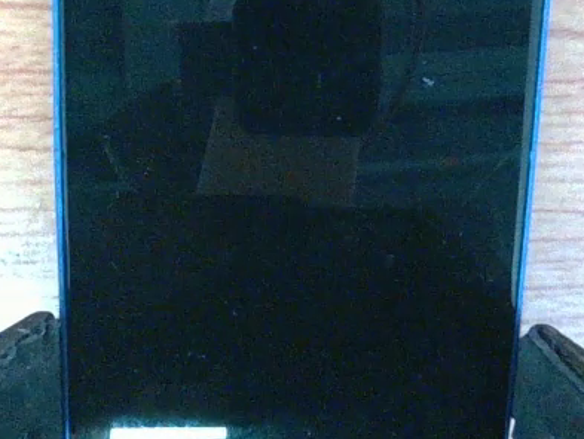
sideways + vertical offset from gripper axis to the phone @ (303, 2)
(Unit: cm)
0.1 to the right and 5.3 up
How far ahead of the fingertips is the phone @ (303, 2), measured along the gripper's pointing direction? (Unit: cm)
1.1
